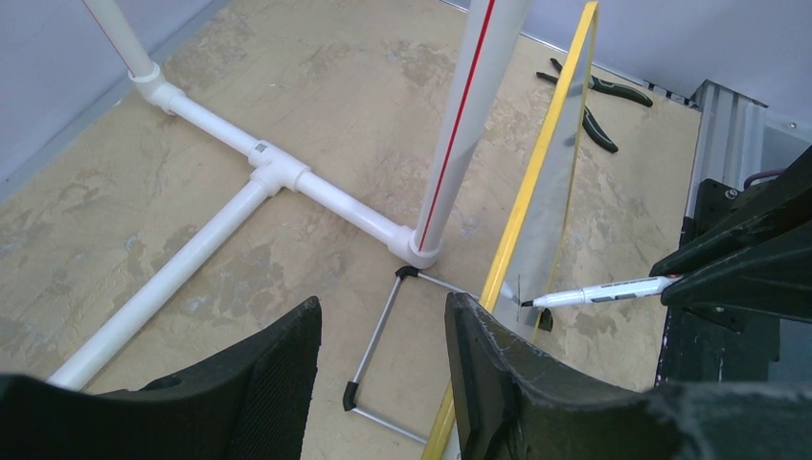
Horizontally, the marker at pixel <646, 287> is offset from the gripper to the right.
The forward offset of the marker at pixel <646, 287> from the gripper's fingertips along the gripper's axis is 1.9in.
